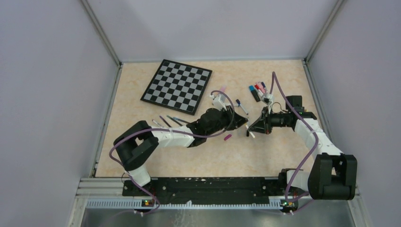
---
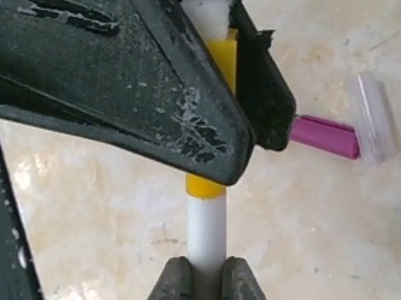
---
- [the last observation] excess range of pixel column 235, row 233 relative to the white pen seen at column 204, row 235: 17 cm
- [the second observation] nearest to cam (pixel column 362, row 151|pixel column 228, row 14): pixel column 228, row 14
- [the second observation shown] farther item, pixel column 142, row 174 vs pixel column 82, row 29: pixel column 142, row 174
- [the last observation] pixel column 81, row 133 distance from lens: 13 cm
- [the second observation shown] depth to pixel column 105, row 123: 13 cm
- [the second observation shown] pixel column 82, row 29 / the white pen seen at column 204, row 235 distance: 5 cm
